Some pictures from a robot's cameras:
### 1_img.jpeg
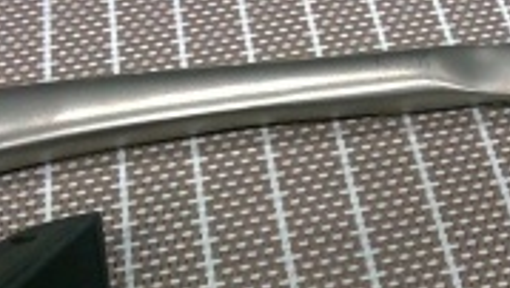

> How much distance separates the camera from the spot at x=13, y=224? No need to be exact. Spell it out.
eleven centimetres
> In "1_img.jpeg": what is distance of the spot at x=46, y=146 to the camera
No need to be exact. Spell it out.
eleven centimetres
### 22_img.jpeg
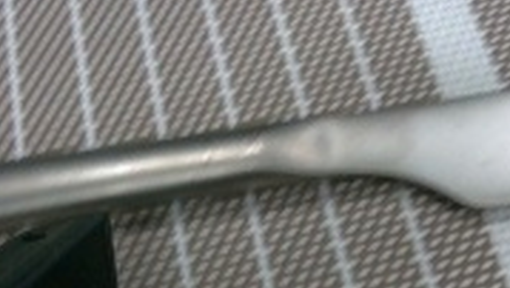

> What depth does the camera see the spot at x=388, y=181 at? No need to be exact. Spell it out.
ten centimetres
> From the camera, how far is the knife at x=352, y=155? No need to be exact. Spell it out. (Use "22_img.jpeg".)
ten centimetres
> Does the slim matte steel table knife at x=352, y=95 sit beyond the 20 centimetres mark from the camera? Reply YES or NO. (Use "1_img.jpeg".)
NO
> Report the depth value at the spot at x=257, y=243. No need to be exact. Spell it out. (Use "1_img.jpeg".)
ten centimetres
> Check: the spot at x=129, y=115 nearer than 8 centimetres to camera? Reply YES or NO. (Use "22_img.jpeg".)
NO
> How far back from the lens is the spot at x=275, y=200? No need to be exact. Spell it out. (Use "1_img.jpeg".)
eleven centimetres
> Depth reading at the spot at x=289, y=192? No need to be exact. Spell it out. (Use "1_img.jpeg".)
eleven centimetres
